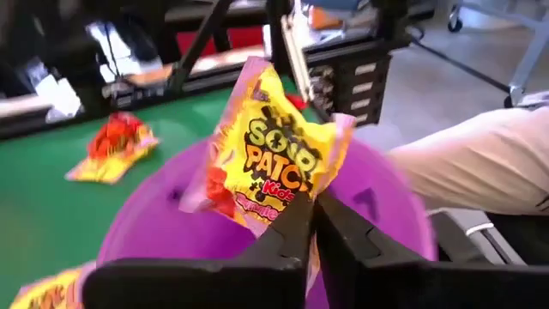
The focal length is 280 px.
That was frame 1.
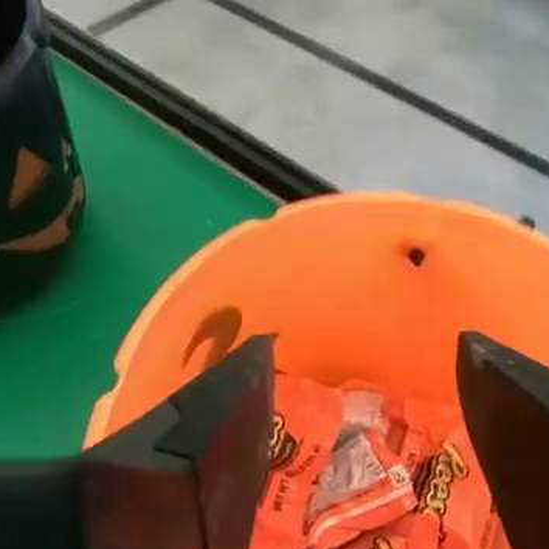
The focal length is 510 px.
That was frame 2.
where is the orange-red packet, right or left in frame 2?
right
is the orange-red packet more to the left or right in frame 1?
left
